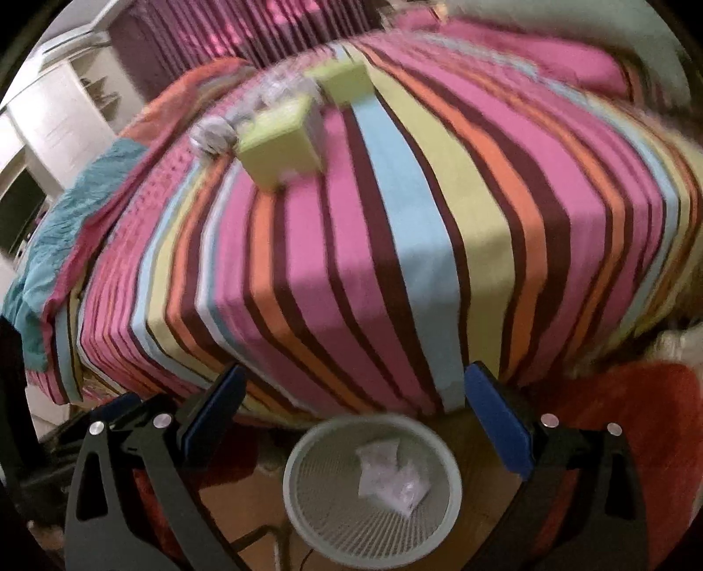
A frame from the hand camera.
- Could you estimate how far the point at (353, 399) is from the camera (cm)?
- 27.0 centimeters
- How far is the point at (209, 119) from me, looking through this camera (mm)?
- 287 millimeters
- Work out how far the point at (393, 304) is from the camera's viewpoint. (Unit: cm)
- 15.9 centimeters
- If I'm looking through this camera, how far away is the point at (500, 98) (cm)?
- 20.2 centimeters
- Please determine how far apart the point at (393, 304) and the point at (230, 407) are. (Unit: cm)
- 10.6 centimeters
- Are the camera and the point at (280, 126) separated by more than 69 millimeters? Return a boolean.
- true
